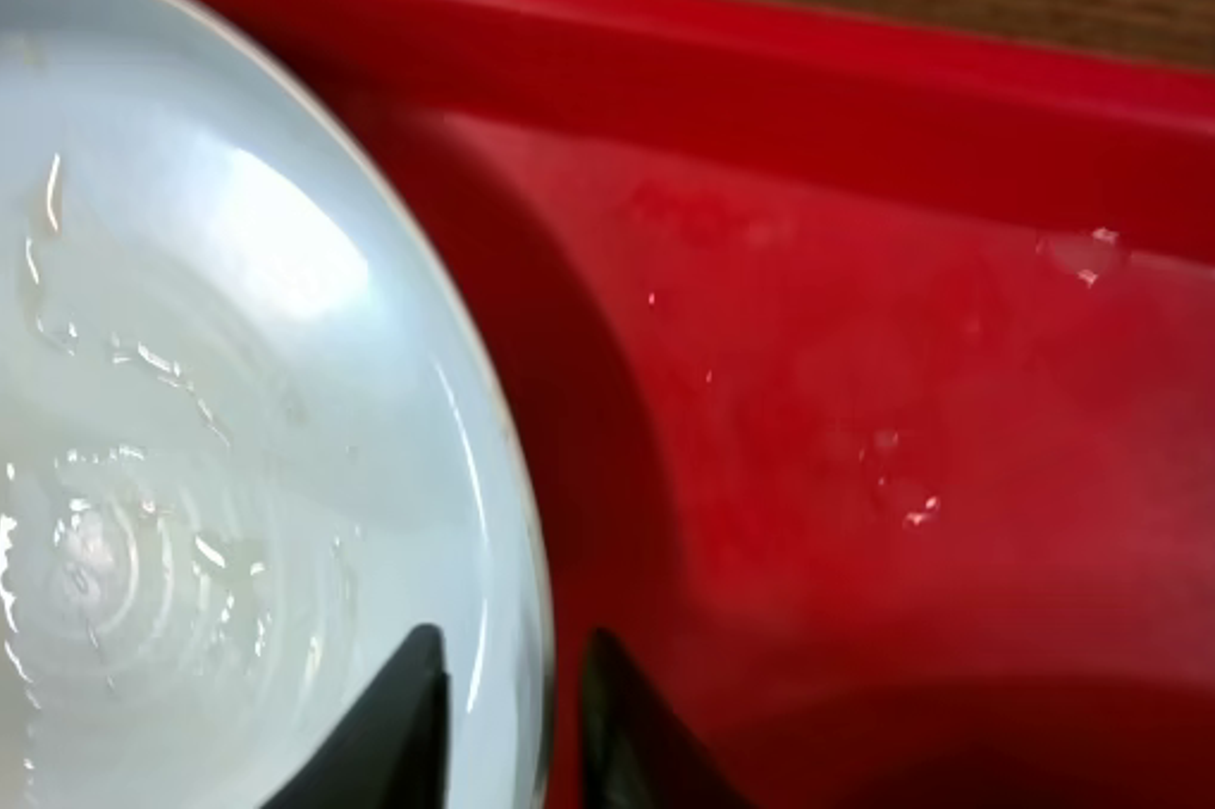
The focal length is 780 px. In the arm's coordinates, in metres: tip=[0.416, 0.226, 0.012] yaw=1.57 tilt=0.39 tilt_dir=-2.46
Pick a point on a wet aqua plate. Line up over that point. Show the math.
Wet aqua plate: pixel (113, 428)
Spot straight below the gripper: (531, 625)
Offset right in the image ≈ -0.073 m
Offset up in the image ≈ 0.021 m
Image right, in the arm's axes = (cos(yaw), sin(yaw)) = (cos(1.57), sin(1.57)) = (0.001, 1.000)
Image up, in the arm's axes = (-sin(yaw), cos(yaw)) = (-1.000, 0.001)
Move = offset right × image right + offset up × image up = -0.073 × (0.001, 1.000) + 0.021 × (-1.000, 0.001) = (-0.021, -0.073) m
New position = tip + move = (0.416, 0.226) + (-0.021, -0.073) = (0.395, 0.153) m
Length of the move = √((-0.021)² + (-0.073)²) = 0.076 m
Lined up already (within 0.02 m)? 0.076 ≥ 0.02, so no
